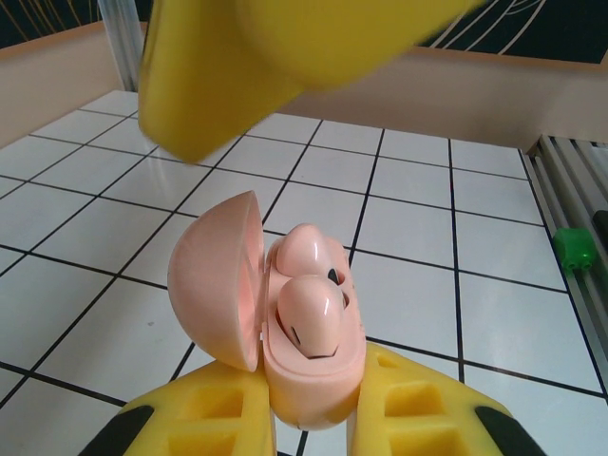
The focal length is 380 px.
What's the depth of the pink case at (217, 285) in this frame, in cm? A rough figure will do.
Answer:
6 centimeters.
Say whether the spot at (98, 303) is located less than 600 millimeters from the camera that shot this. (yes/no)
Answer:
Yes
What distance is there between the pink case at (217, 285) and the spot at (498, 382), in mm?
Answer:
Roughly 280 millimeters.
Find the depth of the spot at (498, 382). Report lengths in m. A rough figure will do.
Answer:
Depth: 0.27 meters.
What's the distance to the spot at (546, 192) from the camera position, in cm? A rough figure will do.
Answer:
I'd say 49 centimeters.
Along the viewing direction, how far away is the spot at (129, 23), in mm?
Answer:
657 millimeters, roughly.
